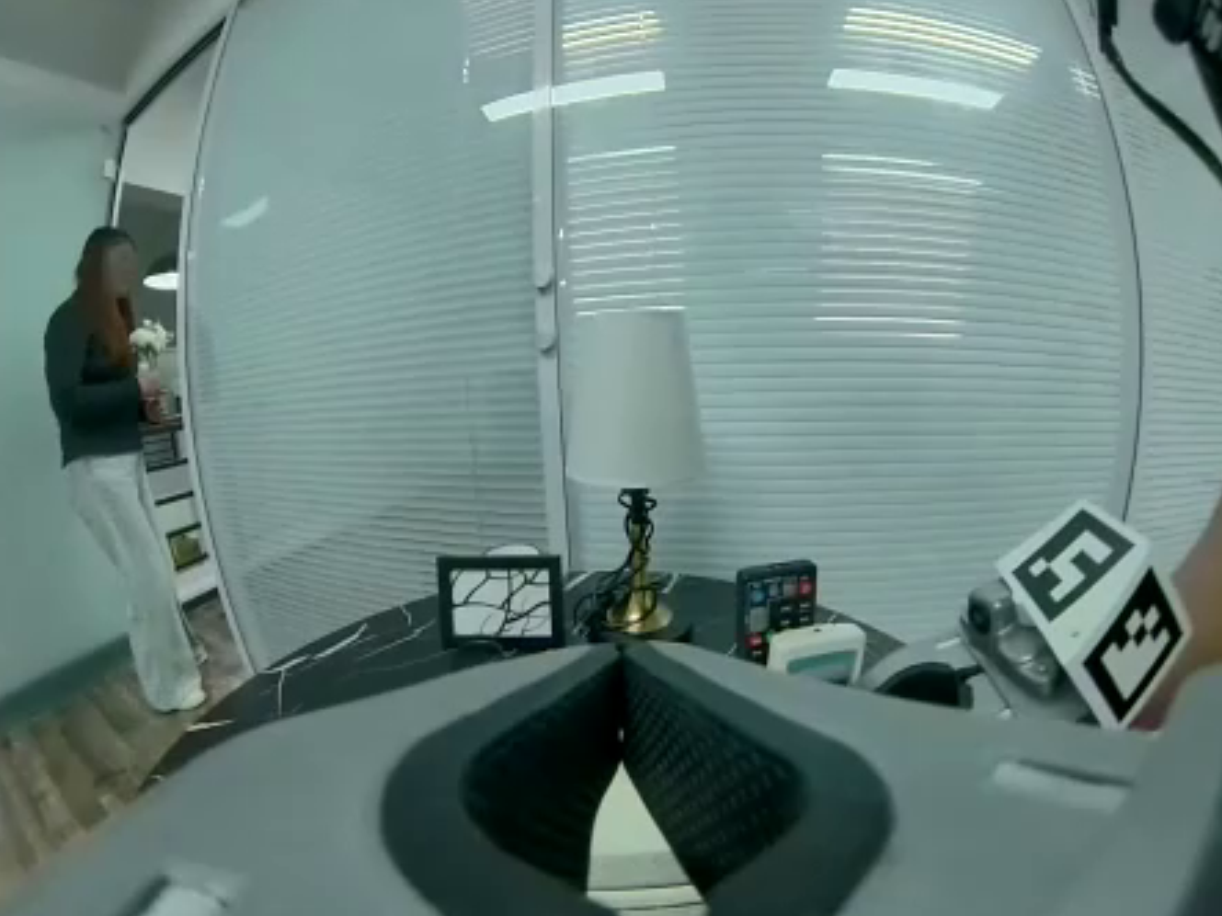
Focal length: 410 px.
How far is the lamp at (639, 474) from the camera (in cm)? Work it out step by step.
Physical size ≈ 13.4 cm
Edge pixels: (569, 474), (702, 474)
Size in pixels = 702 − 569 = 133 px
Depth = focal length × physical size / size in pixels = 410 × 13.4 / 133 = 41.3 cm
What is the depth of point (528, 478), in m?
0.686
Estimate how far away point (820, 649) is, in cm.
20.9
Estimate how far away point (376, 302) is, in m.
0.685
